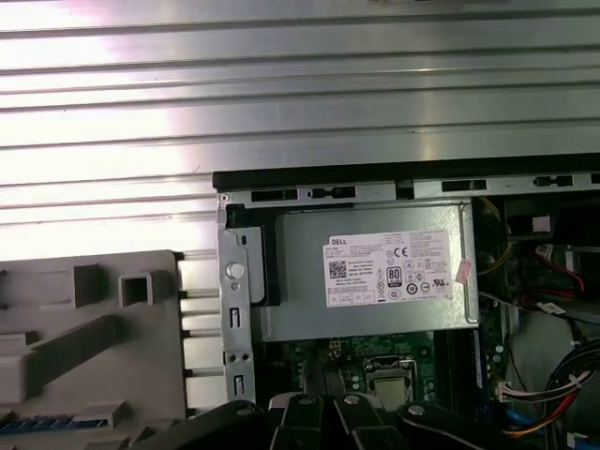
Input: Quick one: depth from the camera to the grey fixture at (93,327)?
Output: 33.0 cm
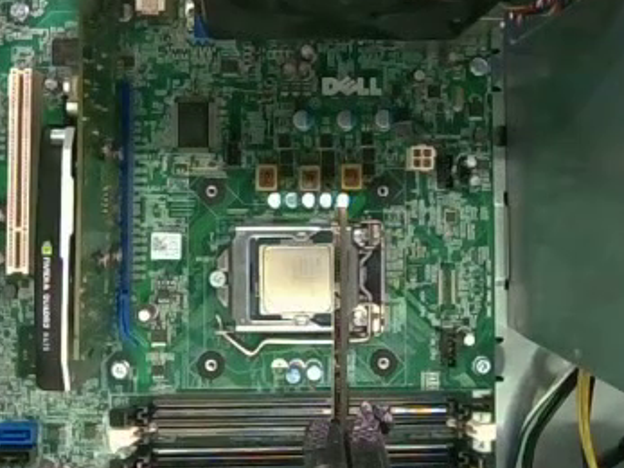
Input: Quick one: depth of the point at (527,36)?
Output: 29.4 cm
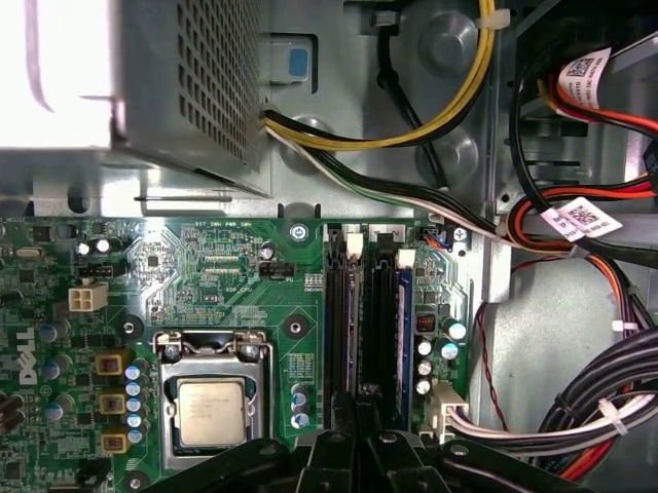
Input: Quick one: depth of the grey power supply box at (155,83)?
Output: 4.9 cm
